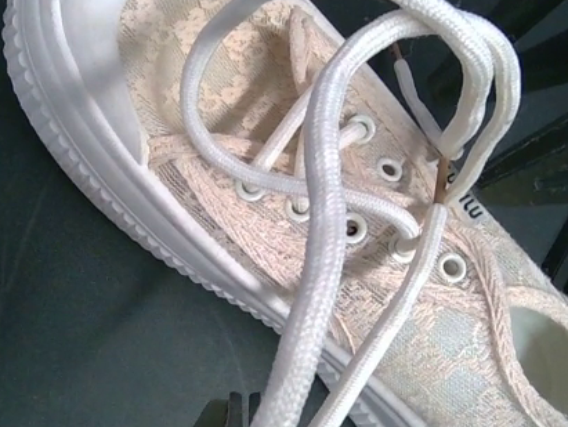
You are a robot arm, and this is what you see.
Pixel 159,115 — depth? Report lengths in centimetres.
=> Roughly 15.0 centimetres.
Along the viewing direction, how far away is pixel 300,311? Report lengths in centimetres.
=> Its depth is about 7.1 centimetres.
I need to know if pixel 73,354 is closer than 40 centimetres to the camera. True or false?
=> true
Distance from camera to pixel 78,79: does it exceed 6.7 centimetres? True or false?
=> true
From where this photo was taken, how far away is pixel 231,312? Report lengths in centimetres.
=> 19.6 centimetres.
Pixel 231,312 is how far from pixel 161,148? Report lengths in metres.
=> 0.075 metres or so.
